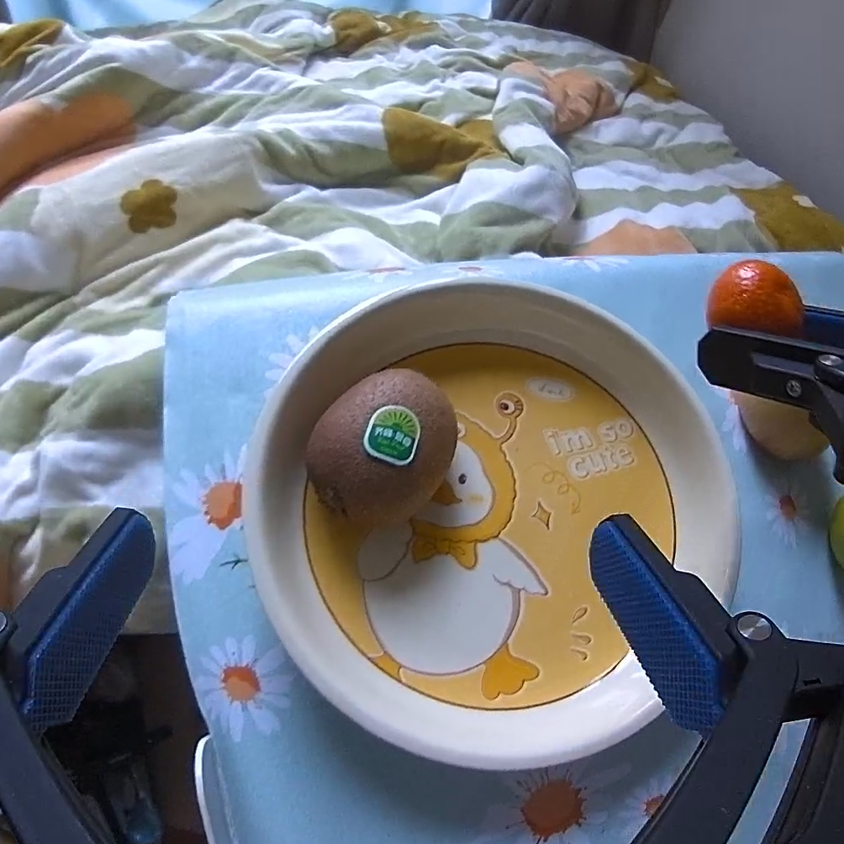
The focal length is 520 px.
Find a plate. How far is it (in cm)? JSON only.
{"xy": [460, 631], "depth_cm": 17.0}
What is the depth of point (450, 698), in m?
0.15
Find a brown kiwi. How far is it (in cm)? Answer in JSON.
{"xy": [357, 483], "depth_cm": 16.8}
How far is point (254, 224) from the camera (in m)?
0.55
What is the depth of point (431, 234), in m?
0.55
